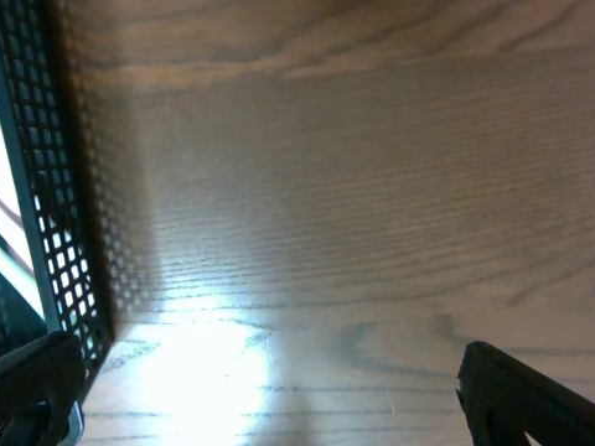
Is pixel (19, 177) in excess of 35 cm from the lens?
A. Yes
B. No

B. No

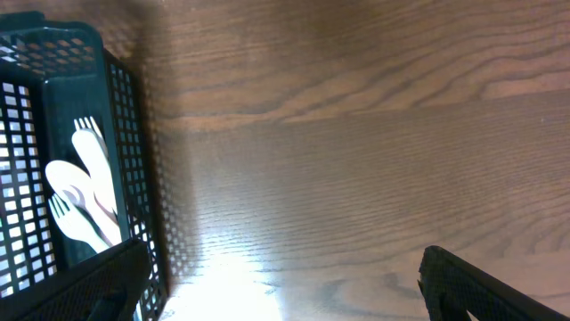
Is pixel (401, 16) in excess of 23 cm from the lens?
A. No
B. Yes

B. Yes

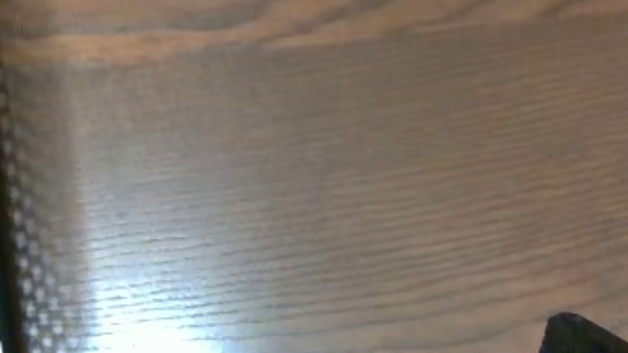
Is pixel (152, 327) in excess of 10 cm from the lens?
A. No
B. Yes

B. Yes

